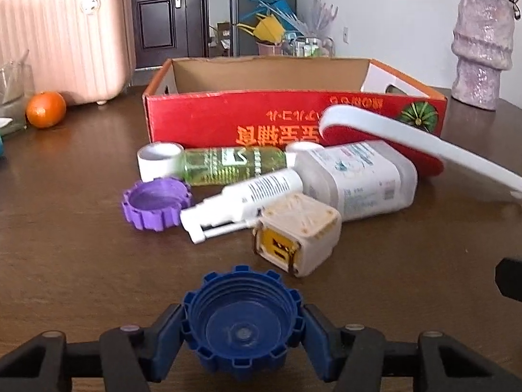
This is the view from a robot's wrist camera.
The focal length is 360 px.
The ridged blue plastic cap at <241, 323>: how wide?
0.048 metres
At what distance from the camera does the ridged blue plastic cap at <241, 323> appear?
0.153 metres
